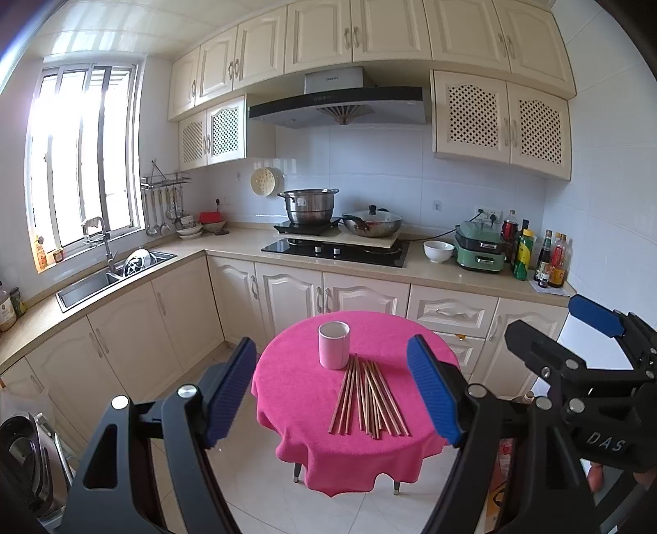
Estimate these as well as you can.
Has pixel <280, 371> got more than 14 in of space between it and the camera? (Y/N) Y.
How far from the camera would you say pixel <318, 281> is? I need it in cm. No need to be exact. I'd estimate 118 cm.
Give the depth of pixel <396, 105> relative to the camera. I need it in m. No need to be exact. I'd estimate 0.89 m.
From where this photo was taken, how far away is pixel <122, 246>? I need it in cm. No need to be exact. It's 128 cm away.
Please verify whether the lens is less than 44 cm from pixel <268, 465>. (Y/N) N.
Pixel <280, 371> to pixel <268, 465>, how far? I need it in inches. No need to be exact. Close to 27 in.
